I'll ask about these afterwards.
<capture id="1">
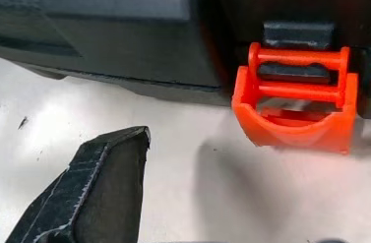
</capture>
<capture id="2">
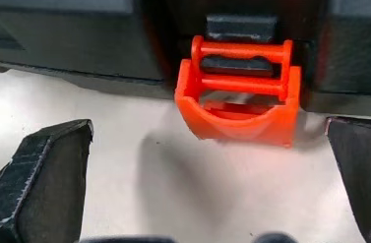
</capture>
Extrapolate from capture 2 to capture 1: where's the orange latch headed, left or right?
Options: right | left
right
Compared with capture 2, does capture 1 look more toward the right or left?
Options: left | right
left
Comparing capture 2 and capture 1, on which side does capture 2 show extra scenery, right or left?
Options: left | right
right
